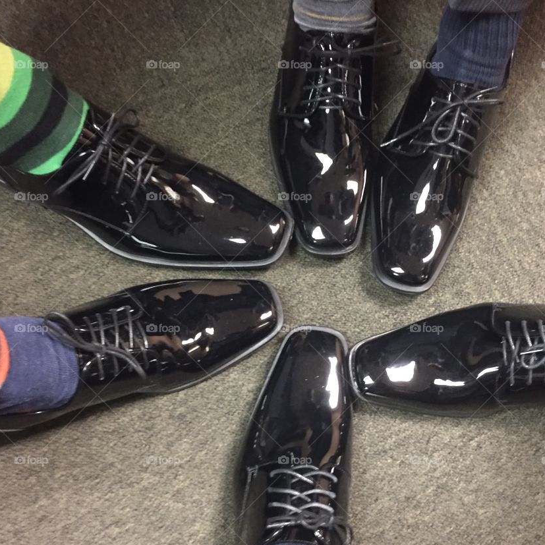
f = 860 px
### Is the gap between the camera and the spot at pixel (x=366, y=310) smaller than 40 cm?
no

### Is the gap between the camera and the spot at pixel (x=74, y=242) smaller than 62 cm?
no

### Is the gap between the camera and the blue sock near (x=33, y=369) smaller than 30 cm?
no

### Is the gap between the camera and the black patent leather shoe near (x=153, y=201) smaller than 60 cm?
no

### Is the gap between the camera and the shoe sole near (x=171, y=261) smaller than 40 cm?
no

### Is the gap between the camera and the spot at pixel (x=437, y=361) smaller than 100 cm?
yes

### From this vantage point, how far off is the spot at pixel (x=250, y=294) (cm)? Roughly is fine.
81

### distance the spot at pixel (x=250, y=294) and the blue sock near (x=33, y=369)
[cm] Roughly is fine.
21

